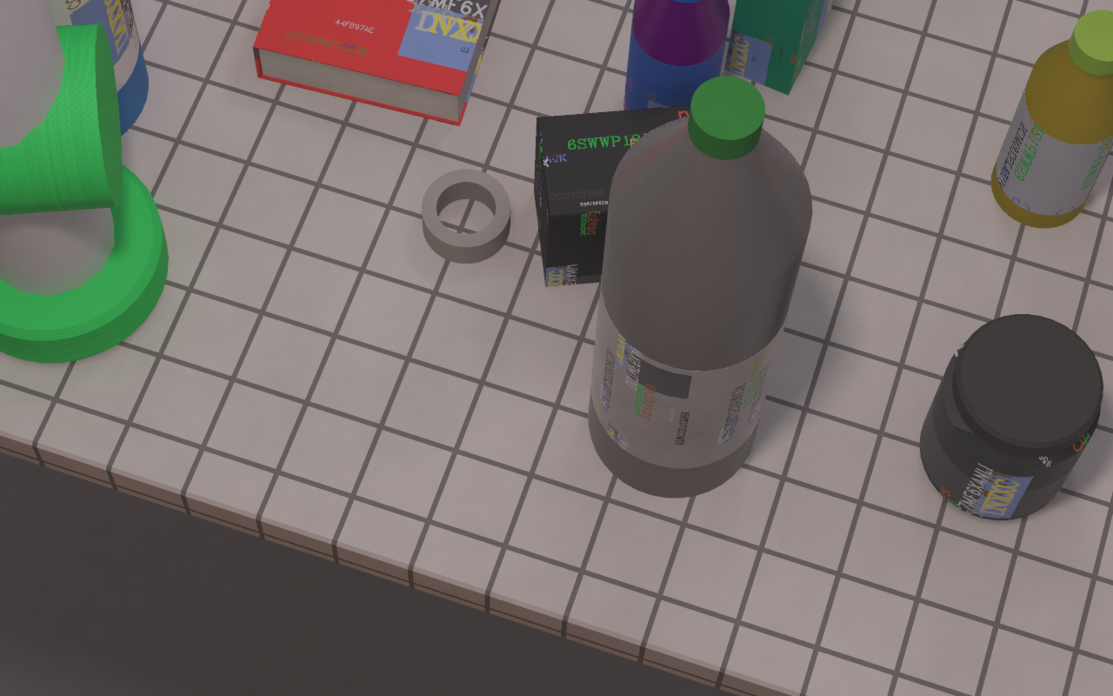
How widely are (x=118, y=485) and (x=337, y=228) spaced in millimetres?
181

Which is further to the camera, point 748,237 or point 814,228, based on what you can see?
point 814,228

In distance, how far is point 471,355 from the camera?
1.22 metres

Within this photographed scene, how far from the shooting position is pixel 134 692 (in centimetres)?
203.8

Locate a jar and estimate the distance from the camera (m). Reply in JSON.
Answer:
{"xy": [1011, 417], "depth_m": 1.112}

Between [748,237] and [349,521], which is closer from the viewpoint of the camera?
[748,237]

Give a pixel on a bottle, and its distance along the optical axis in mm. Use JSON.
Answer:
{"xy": [1060, 129], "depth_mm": 1178}

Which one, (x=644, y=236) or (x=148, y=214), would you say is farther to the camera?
(x=148, y=214)

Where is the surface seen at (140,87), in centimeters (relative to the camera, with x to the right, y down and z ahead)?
(-22.8, -14.3, 126.8)

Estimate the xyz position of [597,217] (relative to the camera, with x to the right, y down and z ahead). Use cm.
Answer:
(2.1, -6.6, 117.8)

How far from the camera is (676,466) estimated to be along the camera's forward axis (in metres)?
1.15

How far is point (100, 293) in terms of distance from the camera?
119.4 centimetres

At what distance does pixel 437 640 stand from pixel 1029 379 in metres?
1.03

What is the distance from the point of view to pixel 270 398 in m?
1.21

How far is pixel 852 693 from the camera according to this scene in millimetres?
1149

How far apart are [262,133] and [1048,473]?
1.525 feet

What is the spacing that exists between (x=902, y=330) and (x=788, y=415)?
81mm

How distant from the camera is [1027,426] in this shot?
1110 millimetres

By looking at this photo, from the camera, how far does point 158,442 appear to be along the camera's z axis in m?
1.20
